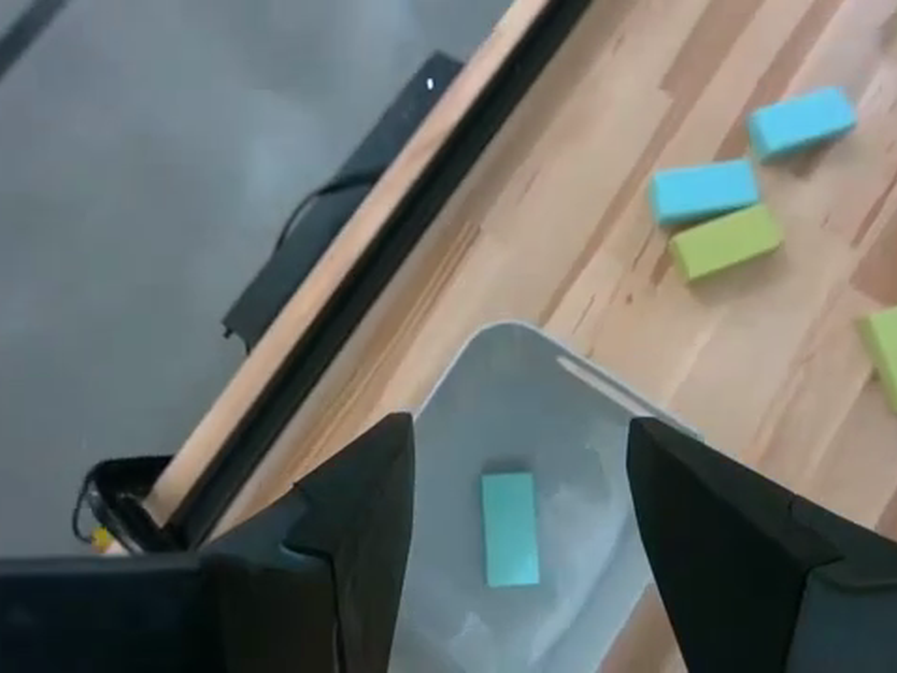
(1) If the blue block located at (810,120) were pushed directly away from the cyan block located at (507,488), would it move to the right or left in the image?
A. left B. right
Solution: B
(2) The blue block located at (810,120) lands on which side, left or right, if the image is flipped side-to-side?
A. left B. right
Solution: A
(3) Suppose a haze effect is added that grows stronger toward the bottom of the picture; which of the cyan block located at (507,488) or the blue block located at (810,120) looks hazier?
A. the blue block B. the cyan block
Solution: B
